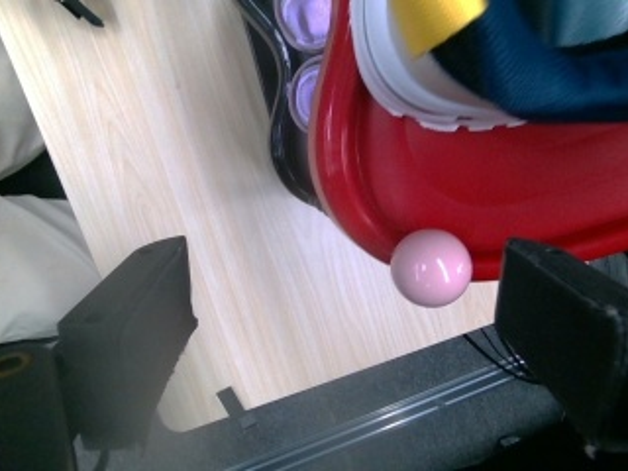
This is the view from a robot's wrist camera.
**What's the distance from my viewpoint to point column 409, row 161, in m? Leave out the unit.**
0.186

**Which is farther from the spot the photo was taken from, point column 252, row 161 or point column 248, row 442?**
point column 248, row 442

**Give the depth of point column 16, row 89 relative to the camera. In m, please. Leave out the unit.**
0.521

